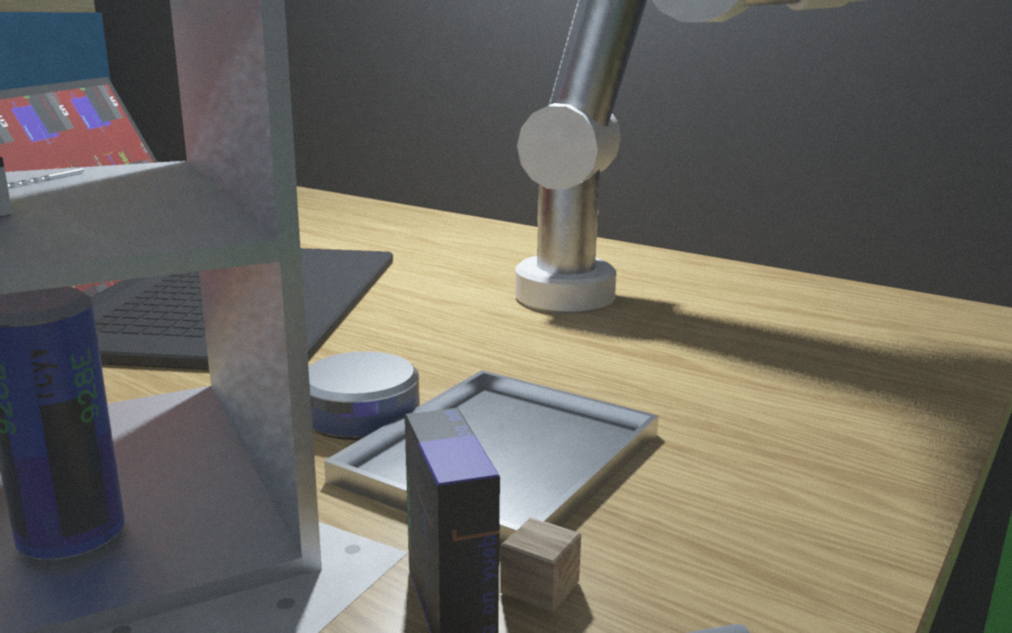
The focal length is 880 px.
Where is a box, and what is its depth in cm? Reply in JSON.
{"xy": [452, 523], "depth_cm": 37.7}
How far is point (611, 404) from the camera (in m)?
0.627
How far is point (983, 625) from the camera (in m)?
0.998
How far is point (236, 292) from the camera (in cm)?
51.1
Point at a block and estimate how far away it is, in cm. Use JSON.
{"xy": [540, 564], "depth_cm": 42.6}
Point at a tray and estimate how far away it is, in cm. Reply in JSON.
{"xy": [522, 442], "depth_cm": 59.6}
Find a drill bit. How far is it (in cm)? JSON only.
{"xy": [47, 177], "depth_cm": 53.0}
